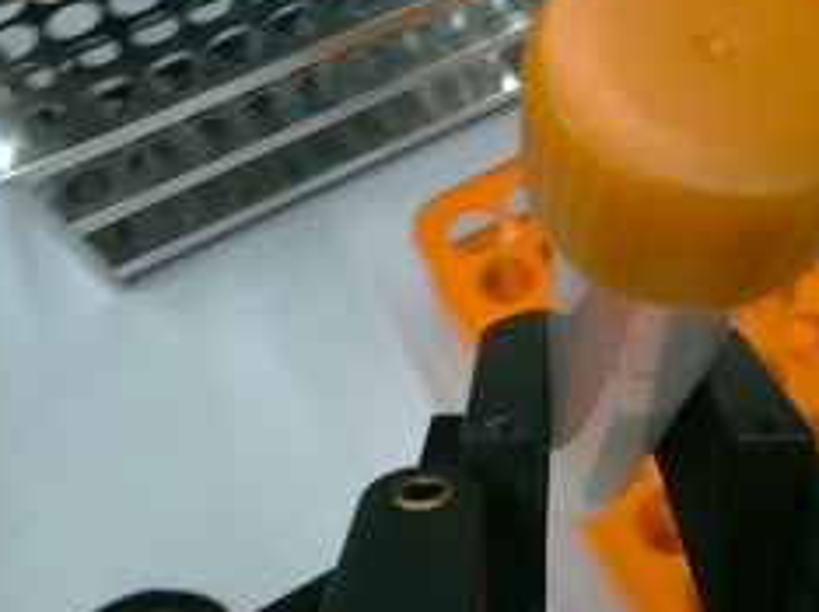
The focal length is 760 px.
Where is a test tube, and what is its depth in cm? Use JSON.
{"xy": [715, 85], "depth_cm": 4.4}
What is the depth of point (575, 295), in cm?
6.5
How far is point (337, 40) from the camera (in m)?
0.268
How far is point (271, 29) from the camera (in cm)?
27.0
